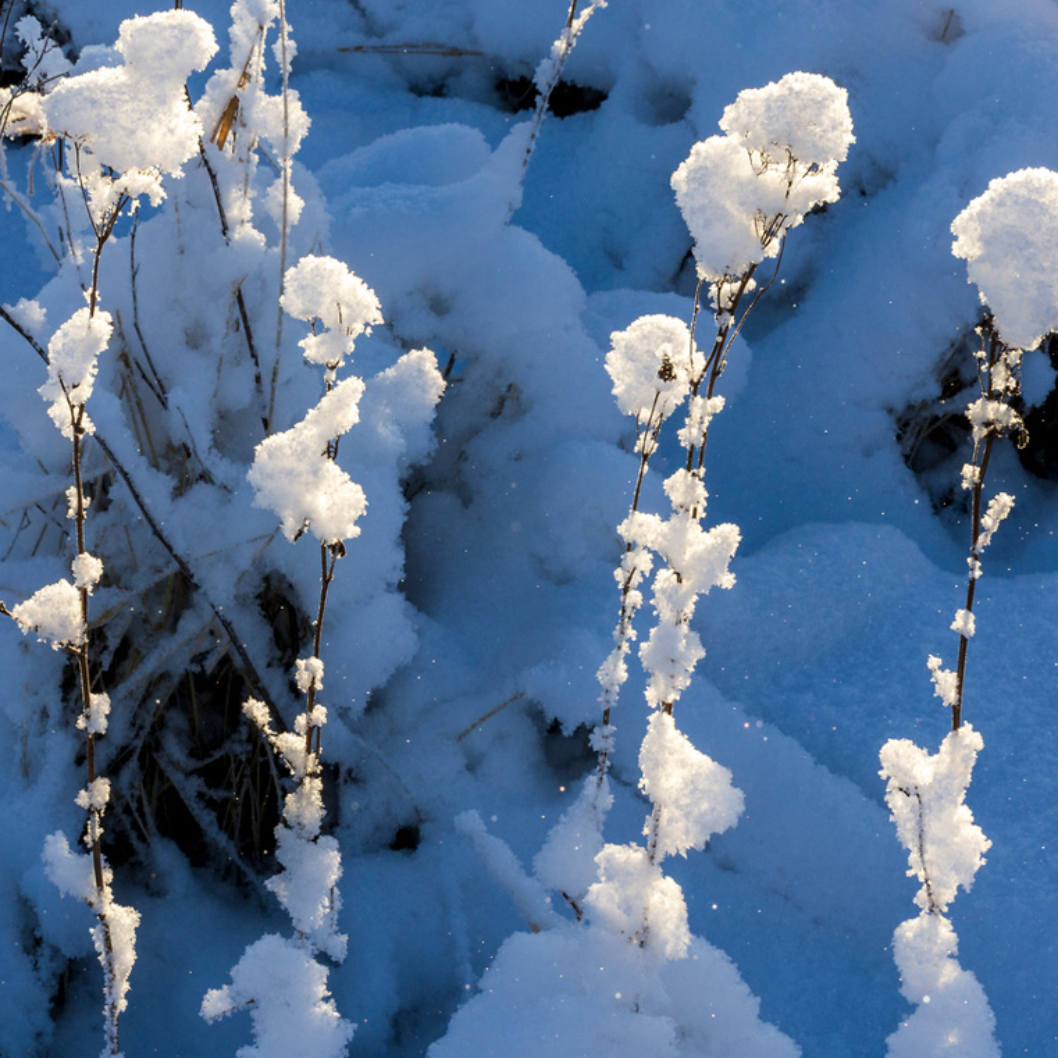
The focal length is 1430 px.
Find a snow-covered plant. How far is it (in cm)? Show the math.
Pixel: (680, 376)
Opposite edges: (592, 790), (784, 78)
Size in pixels = sqrt((784 - 592)^2 + (790 - 78)^2) = 737 px
Real size ≈ 29.6 cm
Depth = focal length * real size / size in pixels = 1430 * 29.6 / 737 = 57.4 cm
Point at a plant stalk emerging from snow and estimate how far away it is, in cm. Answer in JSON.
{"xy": [919, 784], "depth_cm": 57.8}
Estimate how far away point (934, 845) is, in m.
0.584
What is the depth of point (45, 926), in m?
0.864
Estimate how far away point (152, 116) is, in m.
0.577
